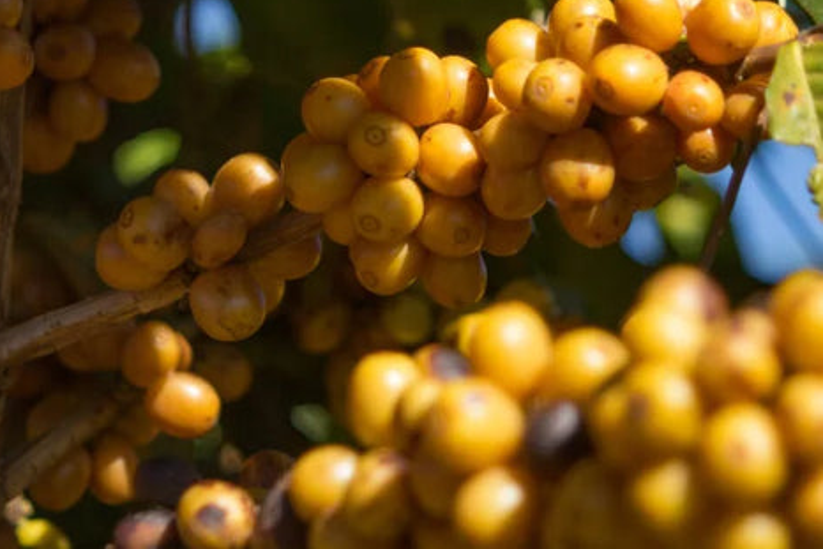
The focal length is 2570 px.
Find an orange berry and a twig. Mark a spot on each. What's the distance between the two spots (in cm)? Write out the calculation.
Orange berry: at (627, 80), depth ≈ 45.4 cm
Twig: at (124, 300), depth ≈ 50.9 cm
Offset across the image ≈ 10.4 cm
Depth offset = 50.9 − 45.4 = 5.5 cm
Distance = √(offset across the image² + depth offset²) = √(10.4² + 5.5²) = 11.8 cm
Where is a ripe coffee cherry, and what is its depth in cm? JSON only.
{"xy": [742, 454], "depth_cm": 36.0}
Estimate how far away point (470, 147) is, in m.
0.48
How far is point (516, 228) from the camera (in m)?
0.49
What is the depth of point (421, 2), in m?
0.73
